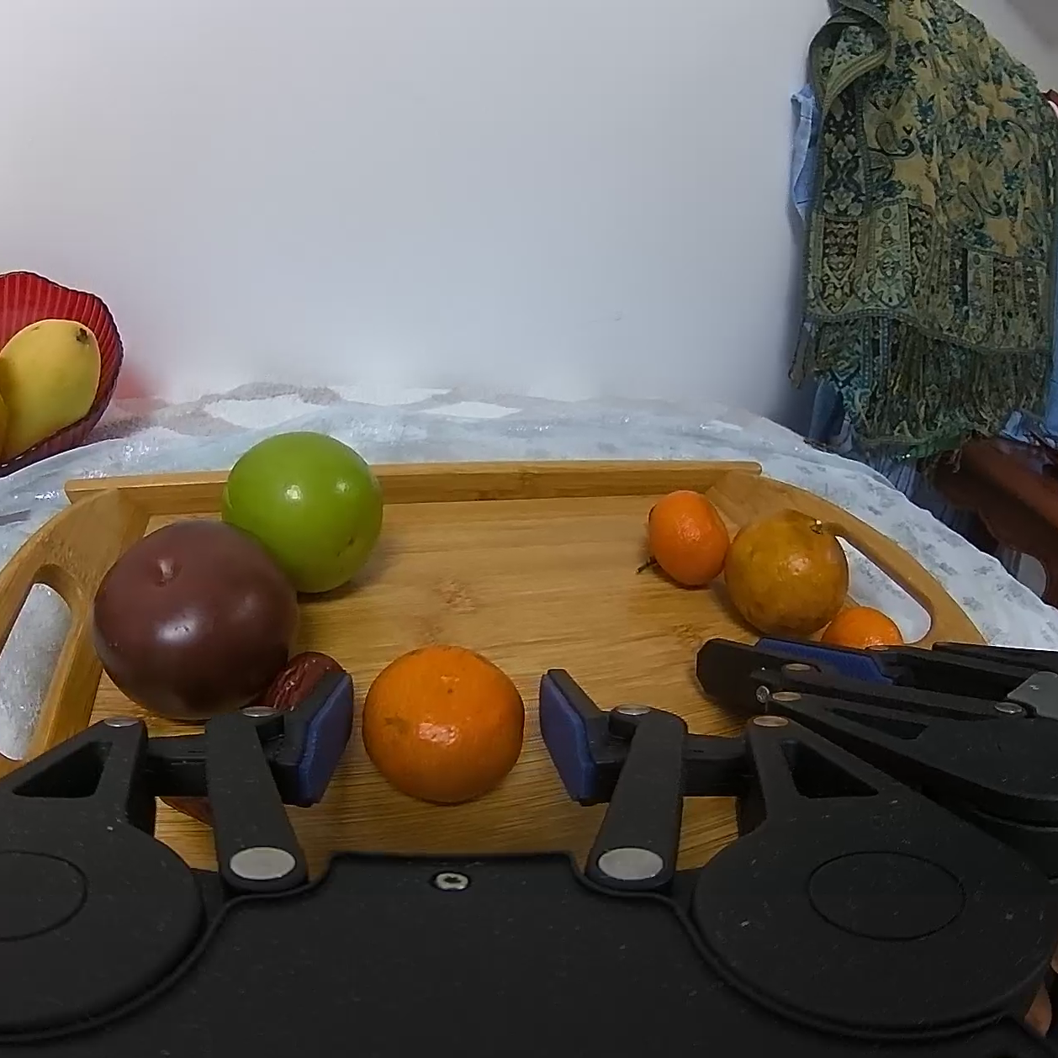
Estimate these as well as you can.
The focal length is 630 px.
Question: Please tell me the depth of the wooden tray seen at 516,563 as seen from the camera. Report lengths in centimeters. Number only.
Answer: 26.6

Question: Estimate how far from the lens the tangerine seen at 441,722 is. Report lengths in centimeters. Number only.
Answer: 14.7

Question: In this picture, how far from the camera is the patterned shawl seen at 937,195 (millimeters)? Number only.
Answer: 476

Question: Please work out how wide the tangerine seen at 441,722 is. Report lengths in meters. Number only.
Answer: 0.042

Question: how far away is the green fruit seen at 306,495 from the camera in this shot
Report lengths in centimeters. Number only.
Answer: 20.8

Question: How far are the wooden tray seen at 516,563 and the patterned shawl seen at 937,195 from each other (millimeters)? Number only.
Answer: 695

